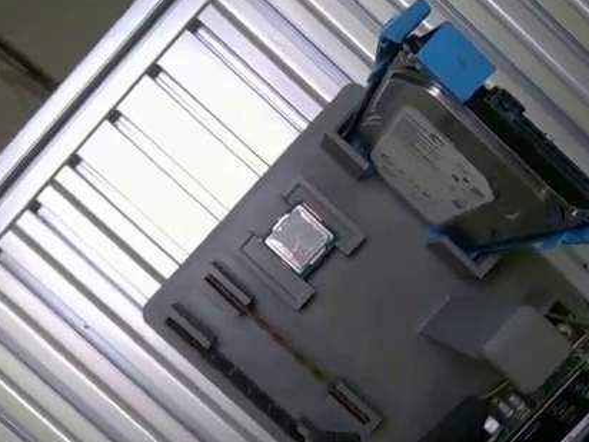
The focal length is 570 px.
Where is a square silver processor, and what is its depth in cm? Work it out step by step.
Position in the image: (299, 236)
Endpoints: (279, 219), (319, 258)
Size in the image = sqrt((319 - 279)^2 + (258 - 219)^2) = 56 px
True size ≈ 3.5 cm
Distance from the camera = focal length * true size / size in the image = 570 * 3.5 / 56 = 35.6 cm
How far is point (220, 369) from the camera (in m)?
0.359
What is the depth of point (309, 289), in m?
0.354
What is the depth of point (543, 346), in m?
0.231
